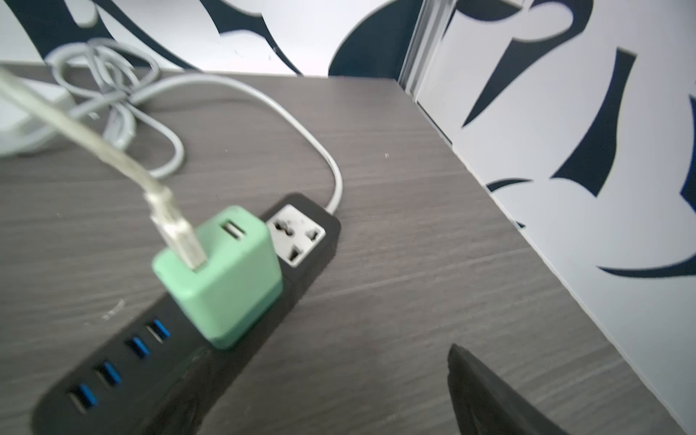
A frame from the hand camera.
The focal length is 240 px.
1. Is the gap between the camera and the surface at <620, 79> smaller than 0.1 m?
No.
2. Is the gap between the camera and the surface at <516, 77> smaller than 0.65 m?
Yes.
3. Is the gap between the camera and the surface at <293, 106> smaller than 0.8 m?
Yes.
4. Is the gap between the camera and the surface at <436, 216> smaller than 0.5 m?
Yes.
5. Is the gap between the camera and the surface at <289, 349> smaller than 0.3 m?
Yes.
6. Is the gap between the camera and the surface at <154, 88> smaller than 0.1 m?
No.
